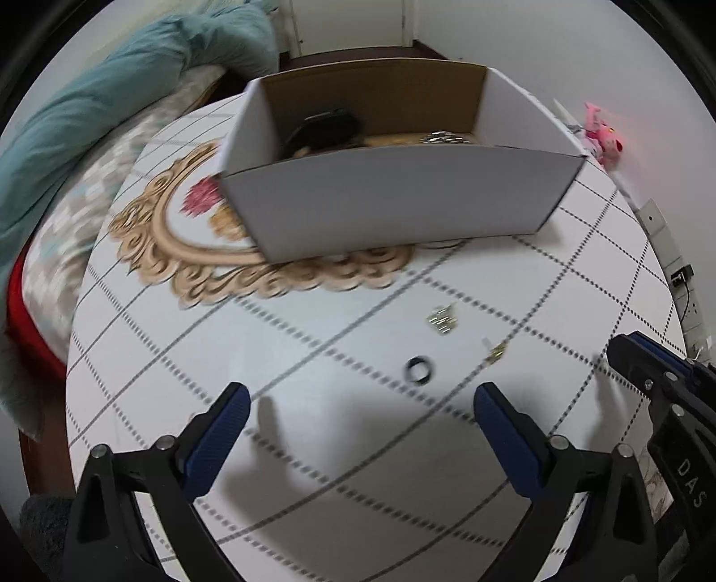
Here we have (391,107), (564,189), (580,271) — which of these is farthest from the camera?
(391,107)

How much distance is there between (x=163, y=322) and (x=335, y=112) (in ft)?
0.613

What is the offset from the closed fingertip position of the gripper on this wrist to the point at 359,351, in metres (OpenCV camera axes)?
(-0.001, -0.012, 0.002)

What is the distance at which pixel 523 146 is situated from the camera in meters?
0.137

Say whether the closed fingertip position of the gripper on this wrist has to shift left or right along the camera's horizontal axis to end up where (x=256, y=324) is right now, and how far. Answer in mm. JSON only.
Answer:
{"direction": "left", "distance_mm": 56}

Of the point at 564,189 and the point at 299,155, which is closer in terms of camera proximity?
the point at 564,189

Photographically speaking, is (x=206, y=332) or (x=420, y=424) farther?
(x=206, y=332)

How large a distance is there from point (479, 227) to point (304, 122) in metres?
0.140

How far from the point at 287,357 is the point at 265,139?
138mm

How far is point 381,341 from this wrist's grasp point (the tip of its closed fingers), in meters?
0.020

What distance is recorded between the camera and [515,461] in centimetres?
6.8

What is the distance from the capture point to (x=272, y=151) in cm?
16.1

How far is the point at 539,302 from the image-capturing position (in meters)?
0.136

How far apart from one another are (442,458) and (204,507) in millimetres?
130

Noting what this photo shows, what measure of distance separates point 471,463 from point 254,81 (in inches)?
10.26

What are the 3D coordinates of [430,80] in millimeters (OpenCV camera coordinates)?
(52, -167, 149)

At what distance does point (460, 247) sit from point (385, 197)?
62mm

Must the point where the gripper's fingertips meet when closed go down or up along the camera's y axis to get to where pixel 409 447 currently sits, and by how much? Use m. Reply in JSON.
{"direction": "down", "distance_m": 0.031}

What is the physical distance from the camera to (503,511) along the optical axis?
0.095m

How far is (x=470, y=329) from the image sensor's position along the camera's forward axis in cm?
13.3

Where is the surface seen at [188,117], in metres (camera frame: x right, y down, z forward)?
(-0.240, -0.261, 0.259)

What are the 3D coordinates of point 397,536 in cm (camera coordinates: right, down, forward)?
(1.7, 11.1, 9.5)

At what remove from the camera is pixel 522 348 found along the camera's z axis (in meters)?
0.127

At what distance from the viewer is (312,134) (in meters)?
0.173

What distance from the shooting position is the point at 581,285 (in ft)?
0.455

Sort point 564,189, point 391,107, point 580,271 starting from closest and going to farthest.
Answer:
point 564,189, point 580,271, point 391,107

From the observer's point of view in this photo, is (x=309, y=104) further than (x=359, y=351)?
Yes
